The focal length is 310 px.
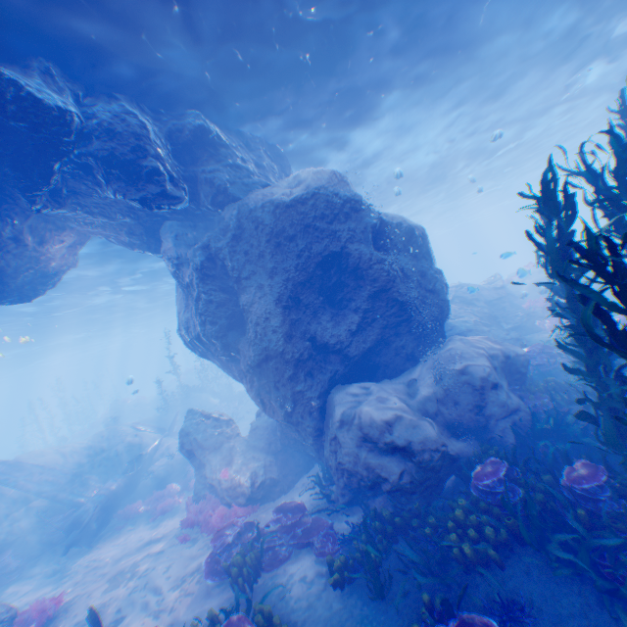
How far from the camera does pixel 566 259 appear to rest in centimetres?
463

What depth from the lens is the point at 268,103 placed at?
408 inches

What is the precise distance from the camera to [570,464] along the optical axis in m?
6.51

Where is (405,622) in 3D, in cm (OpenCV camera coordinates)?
(167, 563, 571)

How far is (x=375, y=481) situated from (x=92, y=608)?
26.0 feet

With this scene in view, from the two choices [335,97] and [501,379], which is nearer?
[501,379]

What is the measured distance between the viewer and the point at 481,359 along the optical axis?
29.4ft

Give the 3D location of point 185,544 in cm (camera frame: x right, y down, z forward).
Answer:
(-420, 758, 1030)

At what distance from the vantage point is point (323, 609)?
6348 mm

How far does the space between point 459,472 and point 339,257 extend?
668 centimetres

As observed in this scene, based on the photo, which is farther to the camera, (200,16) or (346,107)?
(346,107)

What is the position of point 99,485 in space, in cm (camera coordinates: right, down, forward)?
(-1185, 952, 1736)

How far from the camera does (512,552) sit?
603 centimetres

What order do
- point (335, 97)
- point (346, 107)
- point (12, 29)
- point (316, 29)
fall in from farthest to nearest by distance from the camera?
point (346, 107) > point (335, 97) > point (316, 29) > point (12, 29)

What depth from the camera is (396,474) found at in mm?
7160

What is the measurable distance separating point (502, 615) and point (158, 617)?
780cm

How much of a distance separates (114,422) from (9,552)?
72.9 ft

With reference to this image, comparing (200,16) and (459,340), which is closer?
(200,16)

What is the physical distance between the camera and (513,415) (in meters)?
8.41

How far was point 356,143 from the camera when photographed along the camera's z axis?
50.0 feet

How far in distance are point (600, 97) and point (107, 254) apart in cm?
3280

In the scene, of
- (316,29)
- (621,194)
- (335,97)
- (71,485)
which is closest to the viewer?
(621,194)

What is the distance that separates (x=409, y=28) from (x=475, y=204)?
44.8 meters
